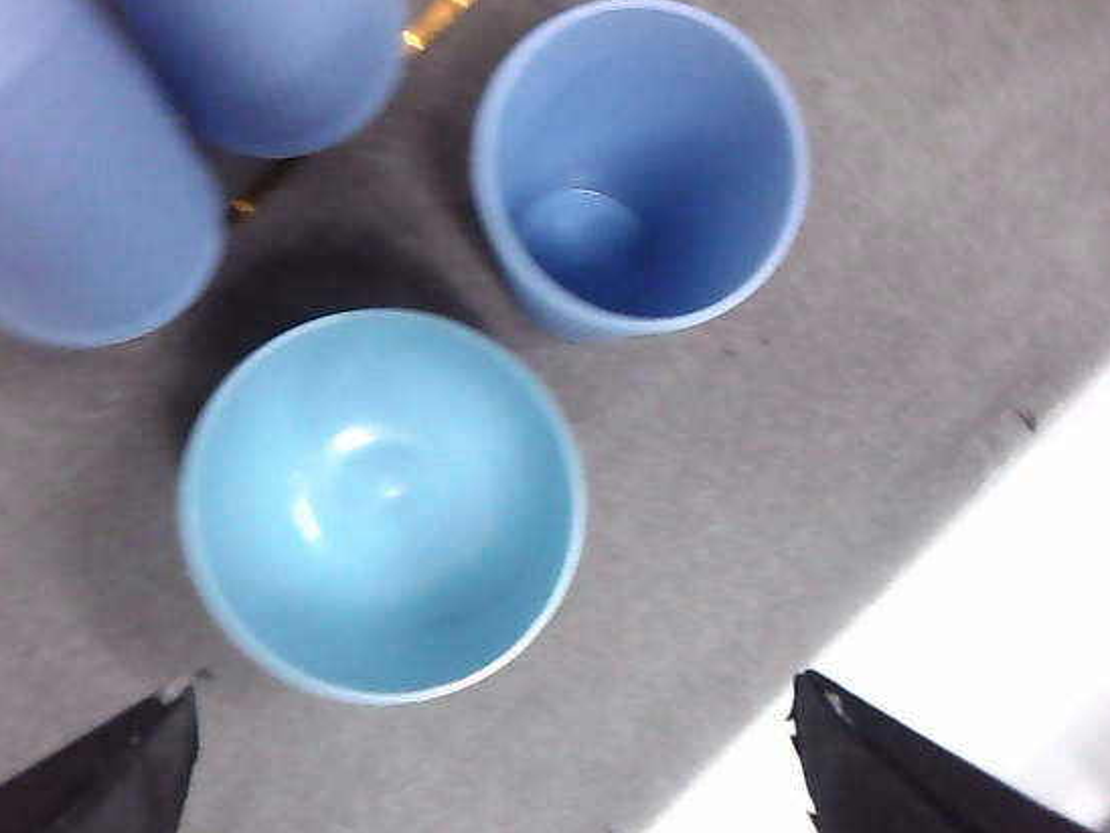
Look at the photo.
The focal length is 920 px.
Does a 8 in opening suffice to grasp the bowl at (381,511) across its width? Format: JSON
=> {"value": true}
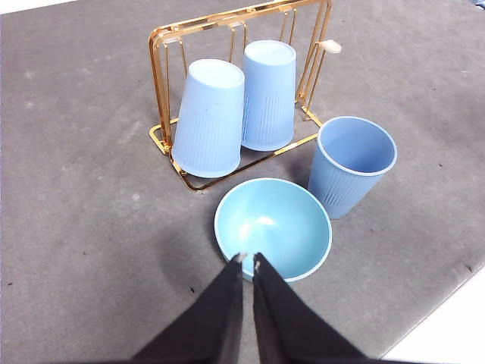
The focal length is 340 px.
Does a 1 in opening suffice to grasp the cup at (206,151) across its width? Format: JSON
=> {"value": false}
